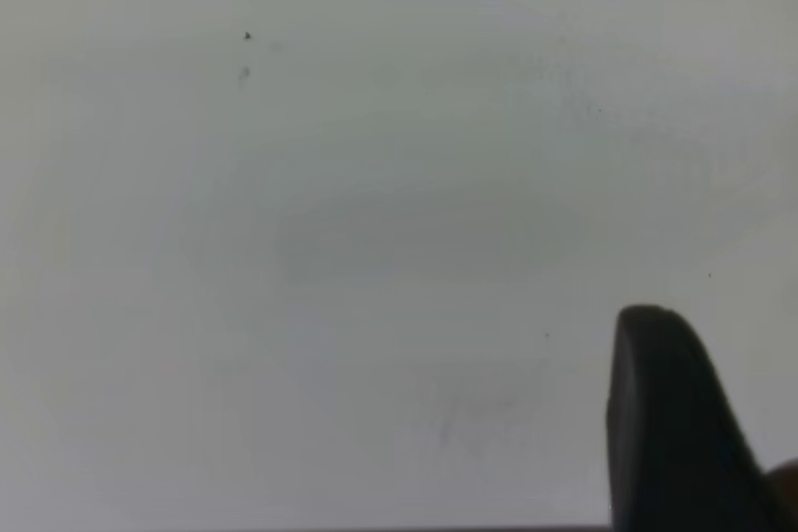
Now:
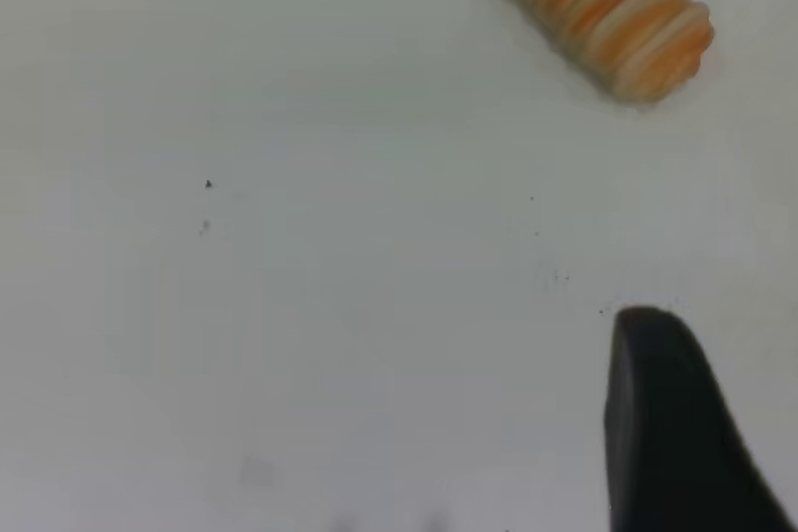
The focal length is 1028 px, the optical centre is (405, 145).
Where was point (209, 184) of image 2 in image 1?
[247, 35]
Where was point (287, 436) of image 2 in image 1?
[331, 254]
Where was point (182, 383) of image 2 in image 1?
[229, 209]
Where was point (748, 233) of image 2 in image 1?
[776, 65]
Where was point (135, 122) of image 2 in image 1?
out of view
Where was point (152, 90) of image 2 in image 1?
out of view
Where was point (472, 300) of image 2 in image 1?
[507, 131]
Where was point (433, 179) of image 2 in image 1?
[466, 27]
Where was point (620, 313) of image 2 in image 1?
[653, 138]
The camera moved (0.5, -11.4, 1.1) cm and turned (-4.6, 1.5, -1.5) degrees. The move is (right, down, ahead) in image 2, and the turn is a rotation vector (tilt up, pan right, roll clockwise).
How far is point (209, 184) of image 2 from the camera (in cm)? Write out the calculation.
Same point in image 1: (247, 35)
Lens distortion: small
Without the rotation = (247, 35) rotated by (4.6, -1.5, 1.5) degrees = (221, -55)
Parallax in y = -55 - 184 = -239 px
Pixels from centre = -55 - 145 = -200 px
Depth = (focal length × move down - pixels from centre × move ahead) / parallax = (1028 × (-11.4) - (-200) × 1.1) / (-239) = (-11719.2 - (-220)) / (-239) = -11499.2 / (-239) = 48.1 cm
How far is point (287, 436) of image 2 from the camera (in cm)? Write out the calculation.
Same point in image 1: (331, 254)
Lens distortion: small
Without the rotation = (331, 254) rotated by (4.6, -1.5, 1.5) degrees = (303, 169)
Parallax in y = 169 - 436 = -267 px
Pixels from centre = 169 - 145 = 24 px
Depth = (focal length × move down - pixels from centre × move ahead) / parallax = (1028 × (-11.4) - 24 × 1.1) / (-267) = (-11719.2 - 26.4) / (-267) = -11745.6 / (-267) = 44.0 cm
